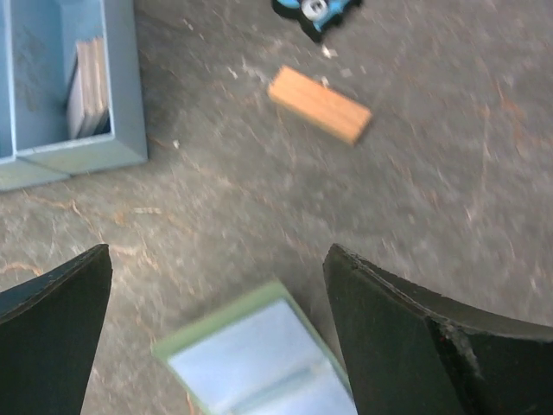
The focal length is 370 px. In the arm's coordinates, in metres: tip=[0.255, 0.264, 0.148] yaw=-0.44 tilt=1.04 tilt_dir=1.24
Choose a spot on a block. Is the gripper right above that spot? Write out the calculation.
Block: pixel (297, 92)
Where the gripper would land: (253, 255)
Gap right in the image ≈ 0.036 m
Gap up in the image ≈ 0.121 m
Image right, in the arm's axes = (cos(yaw), sin(yaw)) = (cos(-0.44), sin(-0.44)) = (0.905, -0.426)
Image up, in the arm's axes = (-sin(yaw), cos(yaw)) = (0.426, 0.905)
Move = gap right · image right + gap up · image up = 0.036 · (0.905, -0.426) + 0.121 · (0.426, 0.905) = (0.084, 0.094) m
Target = tip + move = (0.255, 0.264) + (0.084, 0.094) = (0.339, 0.358) m
Distance to move = √(0.084² + 0.094²) = 0.126 m
Lined up (within 0.02 m)? 0.126 ≥ 0.02, so no
